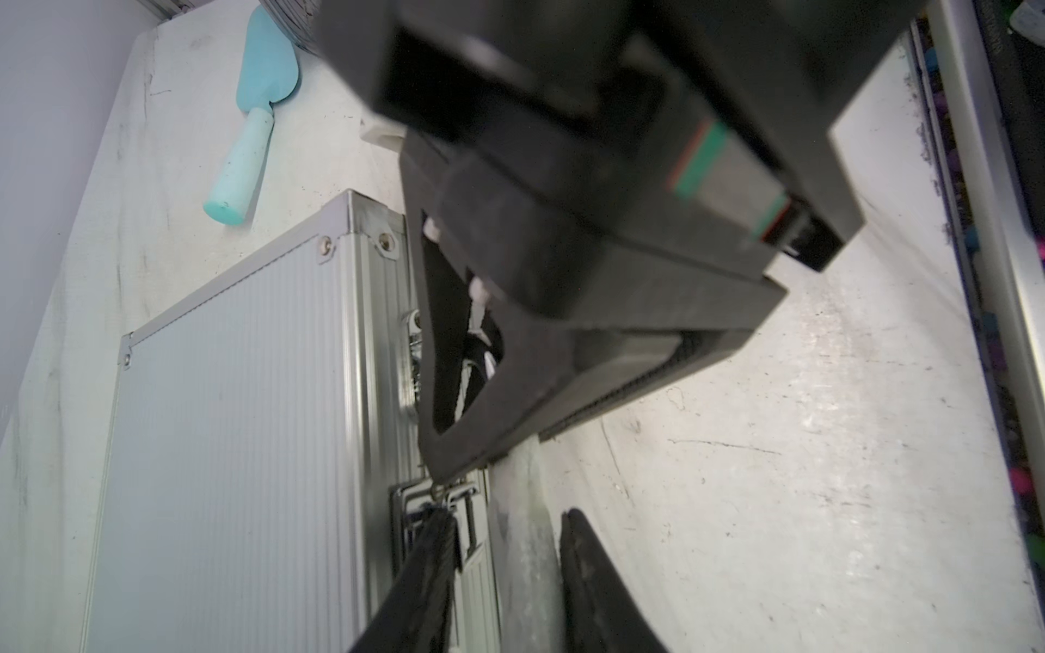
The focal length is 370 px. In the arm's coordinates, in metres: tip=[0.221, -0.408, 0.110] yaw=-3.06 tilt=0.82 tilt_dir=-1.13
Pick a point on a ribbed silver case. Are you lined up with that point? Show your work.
Ribbed silver case: pixel (237, 430)
Going straight down, the gripper lands at: (515, 529)
Offset right in the image ~ -0.111 m
Offset up in the image ~ 0.024 m
Image right, in the arm's axes = (cos(yaw), sin(yaw)) = (cos(-3.06), sin(-3.06)) = (-0.997, -0.082)
Image up, in the arm's axes = (-sin(yaw), cos(yaw)) = (0.082, -0.997)
Move = offset right * image right + offset up * image up = -0.111 * (-0.997, -0.082) + 0.024 * (0.082, -0.997) = (0.113, -0.015) m
Target = tip + move = (0.221, -0.408) + (0.113, -0.015) = (0.334, -0.423) m
Length of the move = sqrt(0.113**2 + (-0.015)**2) = 0.114 m
Lined up (within 0.02 m)? 0.114 >= 0.02, so no
